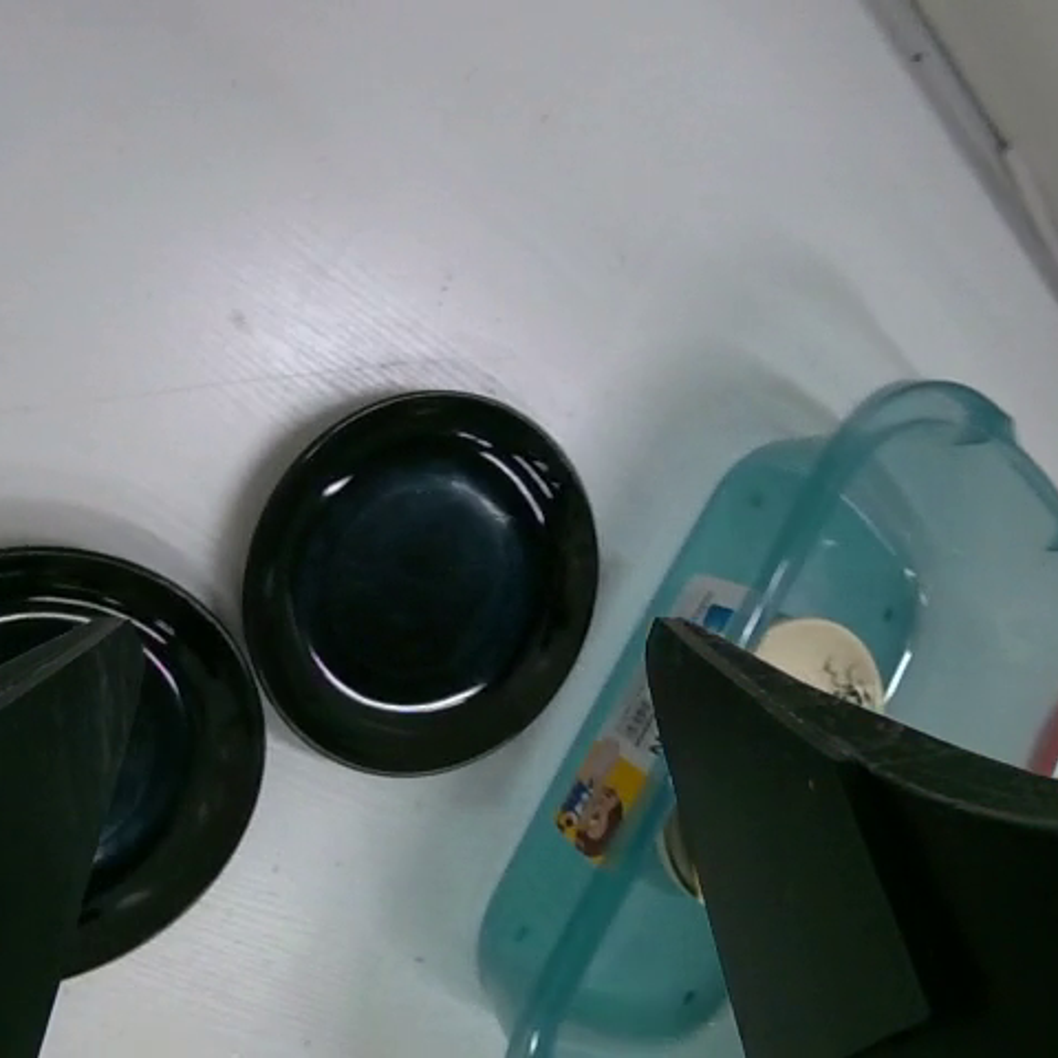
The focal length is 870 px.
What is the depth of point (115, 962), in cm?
31.6
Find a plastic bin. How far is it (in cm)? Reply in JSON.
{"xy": [909, 527], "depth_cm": 45.1}
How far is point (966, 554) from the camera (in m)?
0.45
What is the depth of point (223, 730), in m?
0.30
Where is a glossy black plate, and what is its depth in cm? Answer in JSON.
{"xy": [424, 563], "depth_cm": 33.2}
